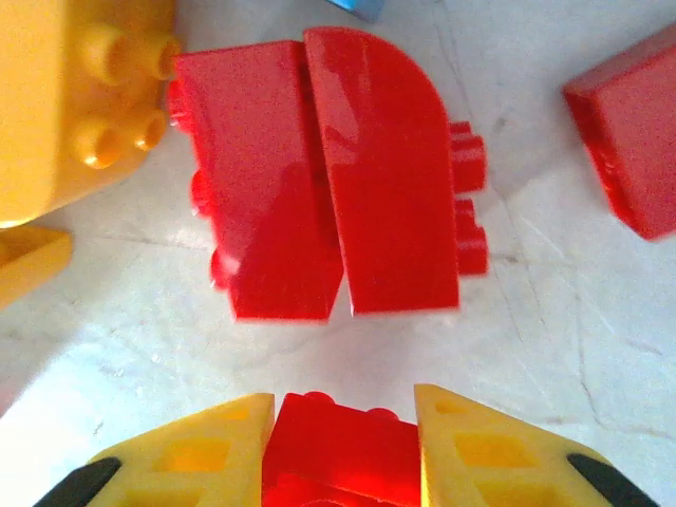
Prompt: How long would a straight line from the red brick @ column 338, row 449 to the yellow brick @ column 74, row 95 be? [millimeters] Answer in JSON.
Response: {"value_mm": 79}

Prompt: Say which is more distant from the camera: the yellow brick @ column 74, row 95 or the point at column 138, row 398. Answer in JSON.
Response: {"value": "point at column 138, row 398"}

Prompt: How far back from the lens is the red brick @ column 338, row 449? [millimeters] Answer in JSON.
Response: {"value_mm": 81}

